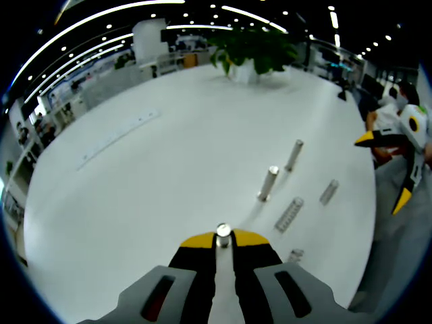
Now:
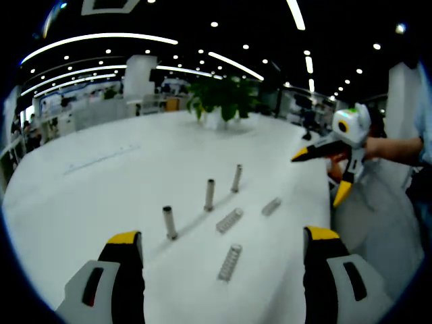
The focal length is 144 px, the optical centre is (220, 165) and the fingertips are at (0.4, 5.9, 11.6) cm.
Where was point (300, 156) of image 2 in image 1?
[364, 141]
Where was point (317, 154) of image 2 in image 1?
[381, 143]
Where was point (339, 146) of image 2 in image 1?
[401, 139]
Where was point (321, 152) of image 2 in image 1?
[385, 142]
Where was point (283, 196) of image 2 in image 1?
[339, 178]
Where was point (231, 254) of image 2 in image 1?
[292, 260]
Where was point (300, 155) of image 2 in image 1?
[365, 140]
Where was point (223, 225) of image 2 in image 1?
[283, 222]
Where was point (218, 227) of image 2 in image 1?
[278, 226]
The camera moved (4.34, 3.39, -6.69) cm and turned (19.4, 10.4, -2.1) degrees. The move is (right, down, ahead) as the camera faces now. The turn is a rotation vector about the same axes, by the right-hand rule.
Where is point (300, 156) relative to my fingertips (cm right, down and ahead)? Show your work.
In image 1: (364, 141)
Lens distortion: too large to triangulate
Depth ≈ 24.2 cm
Right of the camera ≈ 15.1 cm
Down from the camera ≈ -1.6 cm
Offset = (right, down, depth) − fingertips = (15.1, -1.6, 24.2) − (0.4, 5.9, 11.6) = (14.7, -7.5, 12.6) cm
Would the fingertips close on that exact spot? no
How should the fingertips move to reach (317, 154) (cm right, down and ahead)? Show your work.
In image 1: (381, 143)
Lens distortion: too large to triangulate
Depth ≈ 22.6 cm
Right of the camera ≈ 18.4 cm
Down from the camera ≈ -2.1 cm
Offset = (right, down, depth) − fingertips = (18.4, -2.1, 22.6) − (0.4, 5.9, 11.6) = (18.0, -8.0, 11.0) cm
Would the fingertips close on that exact spot? no
